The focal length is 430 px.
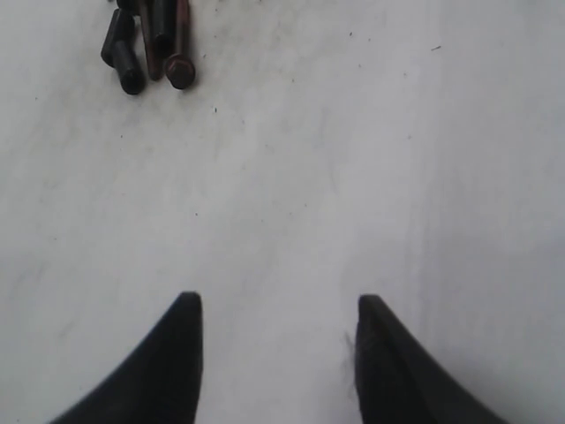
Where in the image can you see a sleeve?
[126, 66]

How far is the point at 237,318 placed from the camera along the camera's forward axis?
185 millimetres

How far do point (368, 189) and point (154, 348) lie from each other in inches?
4.62

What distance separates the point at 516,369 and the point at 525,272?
33mm

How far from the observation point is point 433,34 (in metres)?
0.209

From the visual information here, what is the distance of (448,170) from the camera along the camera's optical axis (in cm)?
18.0

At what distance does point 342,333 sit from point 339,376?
0.050 ft

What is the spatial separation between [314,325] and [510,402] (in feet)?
0.231

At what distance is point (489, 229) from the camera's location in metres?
0.168

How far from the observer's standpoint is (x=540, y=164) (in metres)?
0.171

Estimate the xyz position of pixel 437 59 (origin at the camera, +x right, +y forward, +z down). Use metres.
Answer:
(0.068, 0.202, -0.061)

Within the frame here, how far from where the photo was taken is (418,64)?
0.204 metres

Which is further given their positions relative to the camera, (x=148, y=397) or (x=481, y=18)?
(x=481, y=18)

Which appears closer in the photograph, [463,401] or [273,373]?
[463,401]

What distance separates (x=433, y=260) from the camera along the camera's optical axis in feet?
0.555

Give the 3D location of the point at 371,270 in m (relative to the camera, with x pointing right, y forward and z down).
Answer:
(0.033, 0.175, 0.030)

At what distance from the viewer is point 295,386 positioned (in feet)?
0.559
